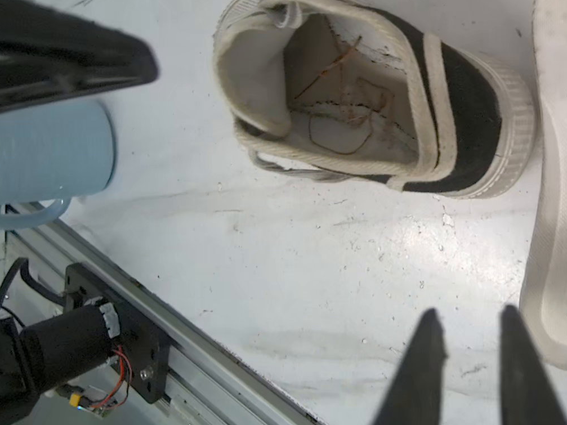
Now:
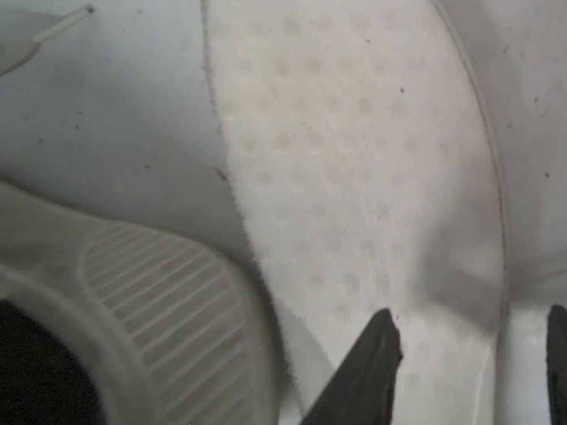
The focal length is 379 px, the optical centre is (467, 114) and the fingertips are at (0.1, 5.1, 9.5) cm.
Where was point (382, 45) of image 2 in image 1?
out of view
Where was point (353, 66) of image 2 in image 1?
out of view
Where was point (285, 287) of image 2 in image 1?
[547, 94]
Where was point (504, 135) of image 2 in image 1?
out of view
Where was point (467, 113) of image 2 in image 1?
out of view
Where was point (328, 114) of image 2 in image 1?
out of view
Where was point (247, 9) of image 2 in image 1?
out of view
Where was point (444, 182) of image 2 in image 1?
out of view
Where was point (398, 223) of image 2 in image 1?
out of view
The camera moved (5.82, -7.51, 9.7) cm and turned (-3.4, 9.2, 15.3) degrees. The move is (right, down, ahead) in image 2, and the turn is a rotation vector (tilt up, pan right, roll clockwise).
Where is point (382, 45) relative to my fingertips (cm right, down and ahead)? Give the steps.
Same point in image 1: out of view, so can't triangulate
Depth by eye ≈ 9.2 cm
Right of the camera = (x − centre x) × depth ÷ focal length = (382 − 467) × 9.2 ÷ 379 = -2.1 cm
Down from the camera = (y − centre y) × depth ÷ focal length = (45 − 114) × 9.2 ÷ 379 = -1.7 cm
Offset = (right, down, depth) − fingertips = (-2.1, -1.7, 9.2) − (0.1, 5.1, 9.5) = (-2.2, -6.8, -0.3) cm
Between the fingers? no
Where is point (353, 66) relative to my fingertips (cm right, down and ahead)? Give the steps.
Same point in image 1: out of view, so can't triangulate
Depth by eye ≈ 9.4 cm
Right of the camera = (x − centre x) × depth ÷ focal length = (353 − 467) × 9.4 ÷ 379 = -2.8 cm
Down from the camera = (y − centre y) × depth ÷ focal length = (66 − 114) × 9.4 ÷ 379 = -1.2 cm
Offset = (right, down, depth) − fingertips = (-2.8, -1.2, 9.4) − (0.1, 5.1, 9.5) = (-2.9, -6.3, -0.1) cm
Between the fingers? no
